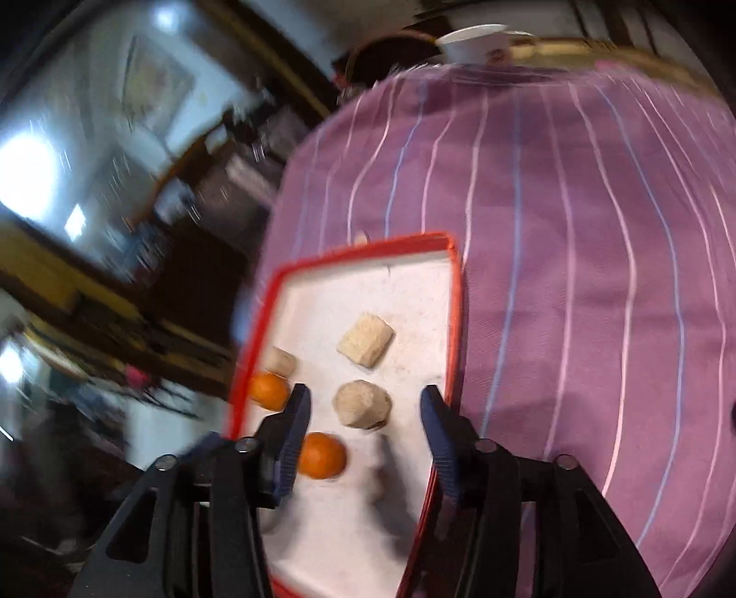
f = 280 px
Q1. How far is it from the point at (473, 388) over to the roll near (362, 405)?
(1) 0.069 m
(2) 0.140 m
(3) 0.584 m
(4) 0.286 m
A1. (1) 0.069 m

Q2. I'm checking: the point at (359, 559) further than 0.31 m from the camera?
(1) No
(2) Yes
A2. (1) No

Q3. The point at (559, 392) to the point at (260, 366), how far?
(1) 0.142 m
(2) 0.262 m
A3. (2) 0.262 m

Q4. In terms of depth, which comes first from the camera: the point at (382, 376) or the roll near (362, 405)?
(1) the roll near (362, 405)
(2) the point at (382, 376)
A4. (1) the roll near (362, 405)

